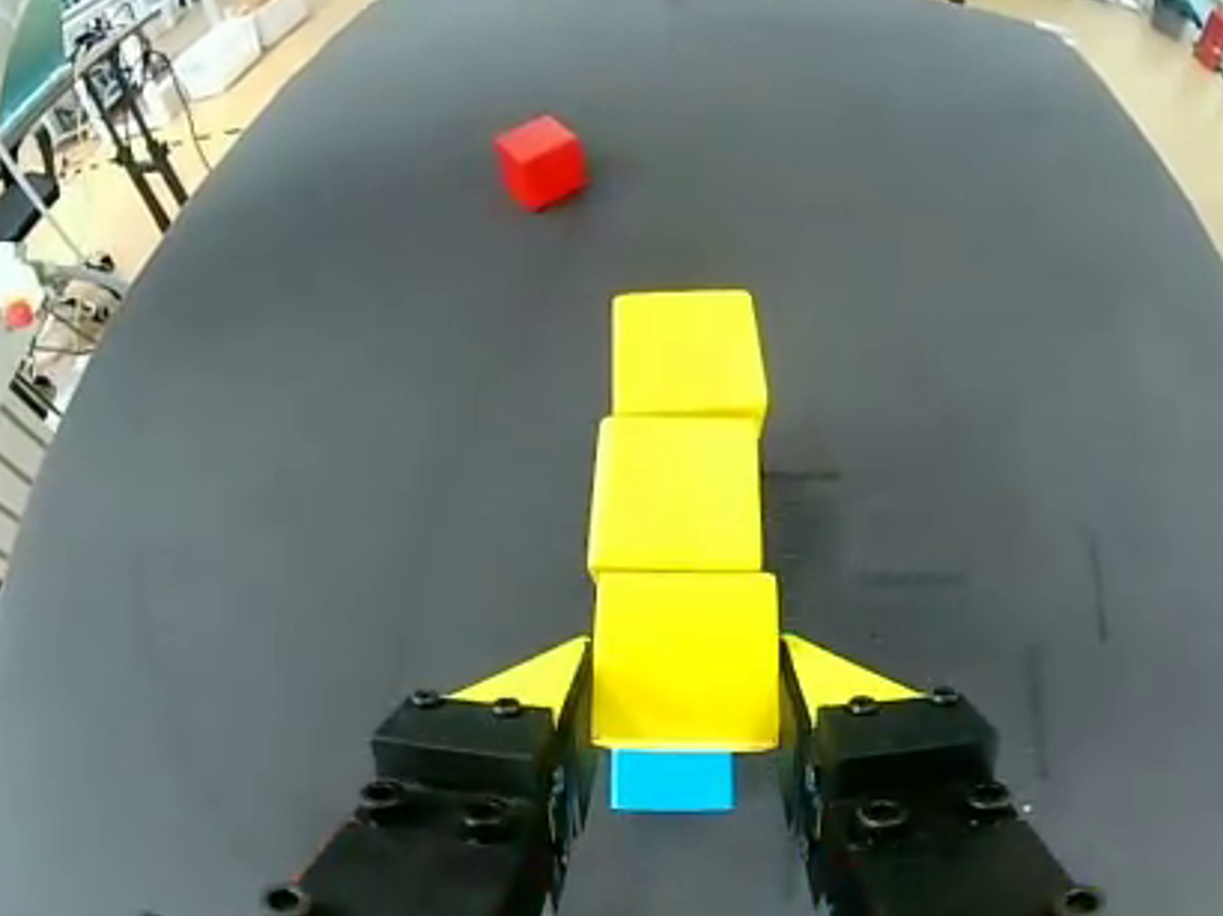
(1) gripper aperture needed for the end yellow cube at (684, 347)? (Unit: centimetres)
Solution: 3.0 cm, roughly.
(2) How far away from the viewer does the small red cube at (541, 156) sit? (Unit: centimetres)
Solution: The camera is 25.9 cm from the small red cube at (541, 156).
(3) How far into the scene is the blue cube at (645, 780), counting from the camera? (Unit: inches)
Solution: The camera is 5.3 in from the blue cube at (645, 780).
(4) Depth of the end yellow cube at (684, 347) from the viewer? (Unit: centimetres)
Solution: Estimated at 12.7 cm.
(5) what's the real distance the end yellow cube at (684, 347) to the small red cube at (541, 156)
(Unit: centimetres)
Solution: About 18.1 cm.
